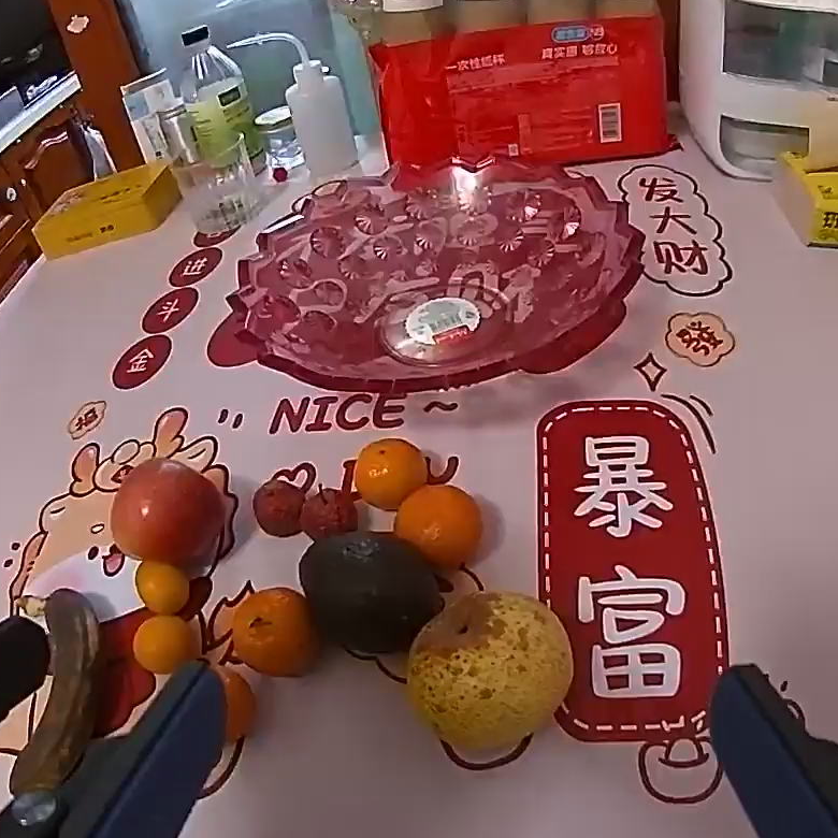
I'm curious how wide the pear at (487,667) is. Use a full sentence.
The physical width of the pear at (487,667) comes out to 6.8cm.

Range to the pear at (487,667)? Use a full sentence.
Looking through the camera, the pear at (487,667) is about 25.1cm away.

